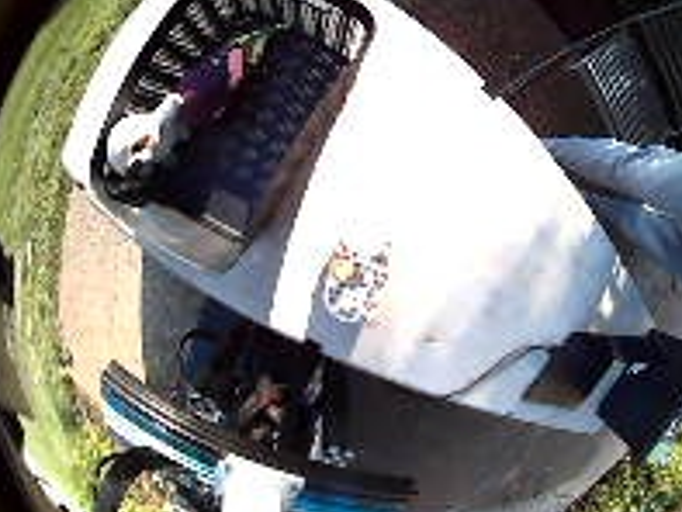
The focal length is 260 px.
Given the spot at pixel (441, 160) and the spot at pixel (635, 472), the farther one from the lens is the spot at pixel (635, 472).
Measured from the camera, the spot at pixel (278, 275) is 471 mm away.
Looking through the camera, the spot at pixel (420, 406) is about 1150 mm away.
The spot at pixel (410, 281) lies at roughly 466 mm from the camera.
